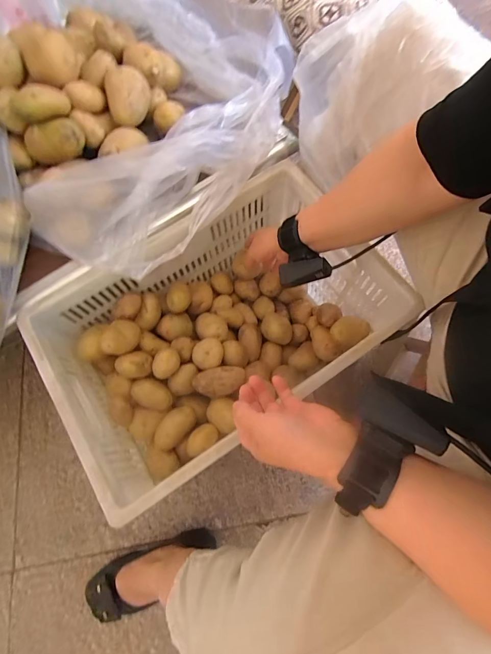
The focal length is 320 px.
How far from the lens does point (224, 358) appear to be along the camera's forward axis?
533mm

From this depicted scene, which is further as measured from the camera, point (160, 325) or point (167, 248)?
point (160, 325)

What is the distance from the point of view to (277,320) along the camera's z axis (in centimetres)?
61.2

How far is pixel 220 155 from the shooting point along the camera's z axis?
0.432 meters

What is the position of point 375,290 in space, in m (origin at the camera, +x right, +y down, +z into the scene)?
(0.196, -0.055, 0.484)

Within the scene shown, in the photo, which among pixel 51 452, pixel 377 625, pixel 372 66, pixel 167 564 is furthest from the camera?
pixel 51 452

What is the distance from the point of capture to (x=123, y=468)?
43.5 centimetres

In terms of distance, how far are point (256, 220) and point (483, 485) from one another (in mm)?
494

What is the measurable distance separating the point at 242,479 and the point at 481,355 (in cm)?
45.5

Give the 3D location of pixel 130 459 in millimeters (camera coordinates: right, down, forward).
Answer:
(-168, 195, 474)

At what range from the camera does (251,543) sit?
0.578 metres

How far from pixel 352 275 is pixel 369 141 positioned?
20.1cm

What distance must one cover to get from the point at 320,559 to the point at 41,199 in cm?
49.8

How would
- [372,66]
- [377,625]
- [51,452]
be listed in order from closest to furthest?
1. [377,625]
2. [372,66]
3. [51,452]

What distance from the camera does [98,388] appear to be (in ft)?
1.666

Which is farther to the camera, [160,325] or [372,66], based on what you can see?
[160,325]

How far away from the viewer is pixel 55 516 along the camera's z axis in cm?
60.4

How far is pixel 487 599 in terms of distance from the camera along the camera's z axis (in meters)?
0.202

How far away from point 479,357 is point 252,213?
399mm

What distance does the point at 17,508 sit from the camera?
611 mm

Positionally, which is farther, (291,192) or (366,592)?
(291,192)

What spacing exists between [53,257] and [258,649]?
0.500m

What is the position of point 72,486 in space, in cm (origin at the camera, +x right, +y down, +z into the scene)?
(-33.5, 30.9, 62.3)
